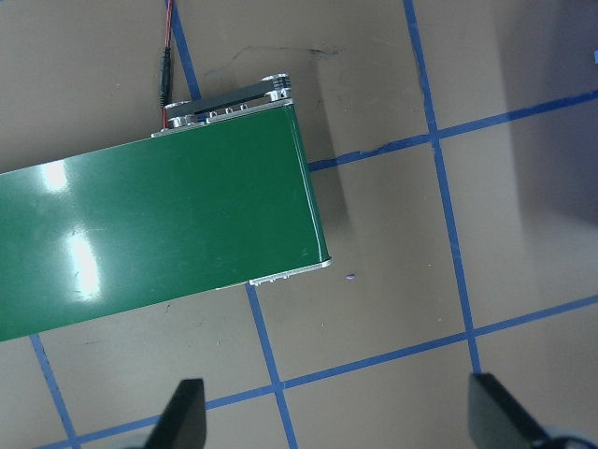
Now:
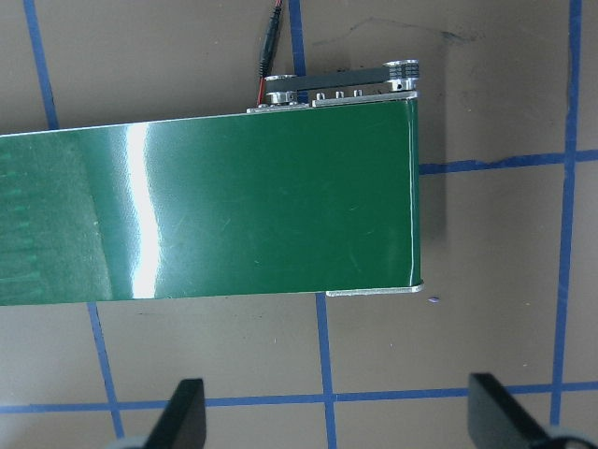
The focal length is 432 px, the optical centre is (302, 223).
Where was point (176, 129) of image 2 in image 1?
[89, 161]
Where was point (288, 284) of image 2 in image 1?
[214, 281]
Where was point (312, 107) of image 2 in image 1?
[207, 123]
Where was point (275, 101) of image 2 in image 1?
[176, 125]
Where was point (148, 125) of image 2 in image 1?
[65, 161]
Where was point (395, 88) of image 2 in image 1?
[273, 98]
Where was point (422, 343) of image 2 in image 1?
[350, 318]
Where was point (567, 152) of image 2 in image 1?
[431, 132]
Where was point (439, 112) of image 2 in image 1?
[321, 116]
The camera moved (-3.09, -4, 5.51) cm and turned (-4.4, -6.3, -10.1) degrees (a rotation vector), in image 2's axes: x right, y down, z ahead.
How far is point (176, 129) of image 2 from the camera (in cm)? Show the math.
In image 1: (89, 161)
Lens distortion: small
With the camera's turn undone = (89, 161) rotated by (4.4, 6.3, 10.1) degrees = (158, 99)
Disparity in y = 99 - 129 = -30 px
Pixels from centre = 99 - 223 = -124 px
Depth = (focal length * move down - pixels from centre * move ahead) / disparity = (432 * (-4) - (-124) * 5.51) / (-30) = (-1728 - (-683.24)) / (-30) = -1044.76 / (-30) = 34.8 cm
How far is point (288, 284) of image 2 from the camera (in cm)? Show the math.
In image 1: (214, 281)
Lens distortion: small
With the camera's turn undone = (214, 281) rotated by (4.4, 6.3, 10.1) degrees = (257, 235)
Disparity in y = 235 - 284 = -49 px
Pixels from centre = 235 - 223 = 12 px
Depth = (focal length * move down - pixels from centre * move ahead) / disparity = (432 * (-4) - 12 * 5.51) / (-49) = (-1728 - 66.12) / (-49) = -1794.12 / (-49) = 36.6 cm
